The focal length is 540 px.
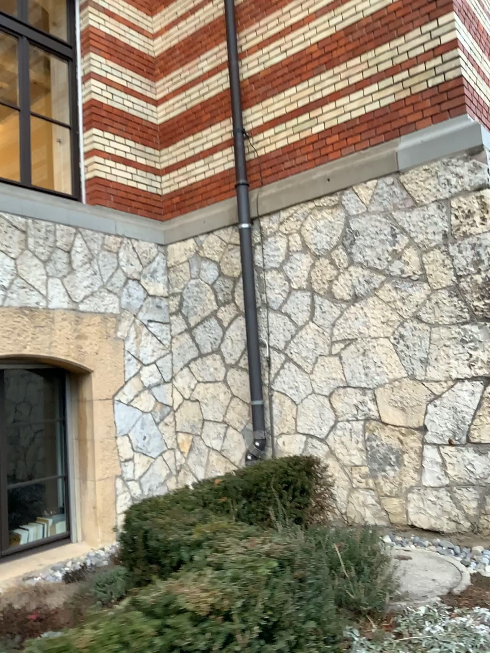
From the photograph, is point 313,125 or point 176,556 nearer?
point 176,556

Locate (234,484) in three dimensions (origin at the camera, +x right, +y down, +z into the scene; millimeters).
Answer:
(-52, 952, 3137)

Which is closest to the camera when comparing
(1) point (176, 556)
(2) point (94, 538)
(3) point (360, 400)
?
(1) point (176, 556)

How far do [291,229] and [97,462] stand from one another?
8.77ft

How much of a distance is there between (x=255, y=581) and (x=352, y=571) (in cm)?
133

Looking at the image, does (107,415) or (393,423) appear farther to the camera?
(107,415)

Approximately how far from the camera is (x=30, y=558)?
173 inches

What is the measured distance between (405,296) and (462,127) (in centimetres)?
124

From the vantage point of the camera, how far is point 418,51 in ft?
13.7

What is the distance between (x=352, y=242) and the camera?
4340mm

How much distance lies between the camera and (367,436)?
4.17m

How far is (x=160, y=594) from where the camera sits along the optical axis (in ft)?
5.00

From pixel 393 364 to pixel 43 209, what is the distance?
10.5 ft

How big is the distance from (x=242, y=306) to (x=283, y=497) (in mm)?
1955

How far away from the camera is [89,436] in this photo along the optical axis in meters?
4.84

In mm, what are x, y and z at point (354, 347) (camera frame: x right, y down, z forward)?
(874, 217, 4293)

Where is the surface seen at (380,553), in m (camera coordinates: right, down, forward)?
(0.77, 1.32, 3.07)

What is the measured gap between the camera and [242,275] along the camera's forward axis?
16.1ft

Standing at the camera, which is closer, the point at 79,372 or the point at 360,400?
the point at 360,400

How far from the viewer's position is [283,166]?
4926 millimetres

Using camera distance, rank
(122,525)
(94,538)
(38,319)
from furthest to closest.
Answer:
(94,538) > (38,319) > (122,525)

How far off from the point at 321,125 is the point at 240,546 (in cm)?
381

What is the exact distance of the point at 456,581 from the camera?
3139 millimetres
